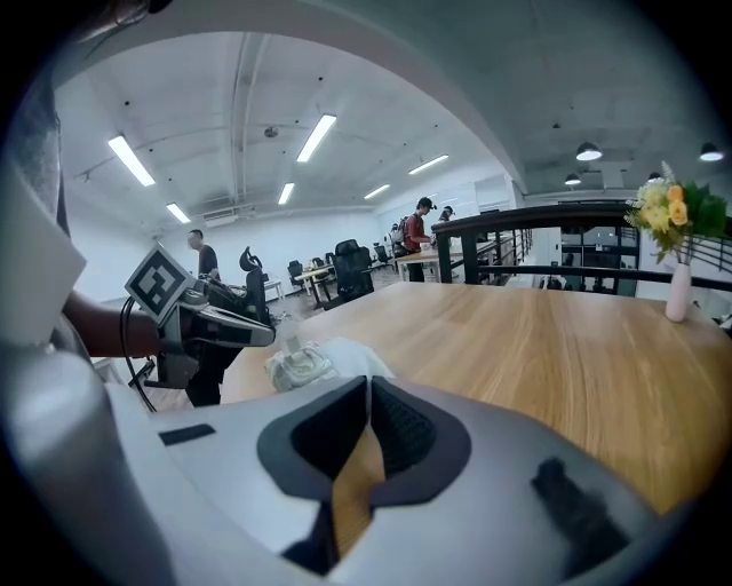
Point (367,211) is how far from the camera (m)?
6.19 metres or so.
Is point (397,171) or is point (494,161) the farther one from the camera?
Point (397,171) is farther.
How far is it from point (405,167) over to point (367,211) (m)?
My estimate is 2.18 metres.
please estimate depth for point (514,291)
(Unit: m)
It's roughly 0.44 metres from the lens.
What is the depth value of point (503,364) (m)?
I'd estimate 0.21 metres.
